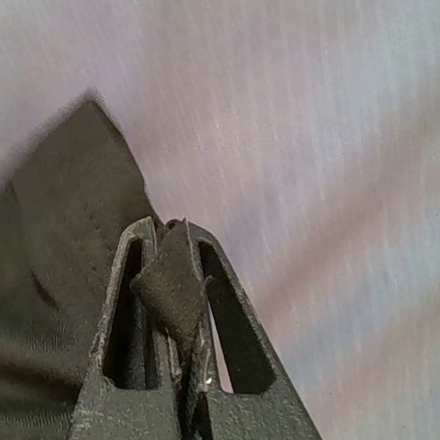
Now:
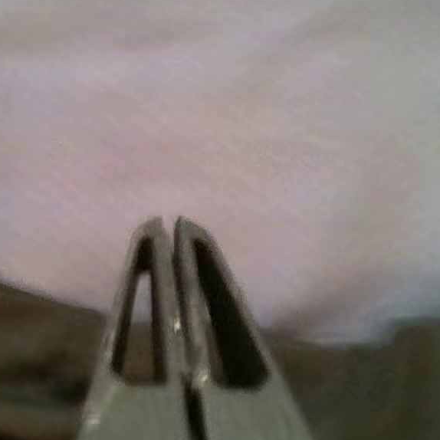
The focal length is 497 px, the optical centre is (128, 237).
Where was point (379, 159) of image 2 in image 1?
[0, 32]
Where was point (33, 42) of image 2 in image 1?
out of view
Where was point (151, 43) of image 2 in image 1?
out of view
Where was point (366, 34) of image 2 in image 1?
out of view
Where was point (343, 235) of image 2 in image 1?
out of view
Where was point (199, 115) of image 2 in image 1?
out of view
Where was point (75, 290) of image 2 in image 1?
out of view
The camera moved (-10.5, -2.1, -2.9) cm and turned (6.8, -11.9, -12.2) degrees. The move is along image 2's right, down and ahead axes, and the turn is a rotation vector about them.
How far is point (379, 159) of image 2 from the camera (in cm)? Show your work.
In image 1: (0, 32)
Lens distortion: small
Without the rotation = (0, 32) rotated by (-6.8, 11.9, 12.2) degrees = (145, 91)
Parallax in x = 145 - 379 = -234 px
Pixels from centre = 145 - 128 = 17 px
Depth = (focal length × move right - pixels from centre × move ahead) / parallax = (497 × (-10.5) - 17 × (-2.9)) / (-234) = (-5218.5 - (-49.3)) / (-234) = -5169.2 / (-234) = 22.1 cm
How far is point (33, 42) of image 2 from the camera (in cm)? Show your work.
In image 1: out of view, so can't triangulate
Depth ≈ 24.6 cm
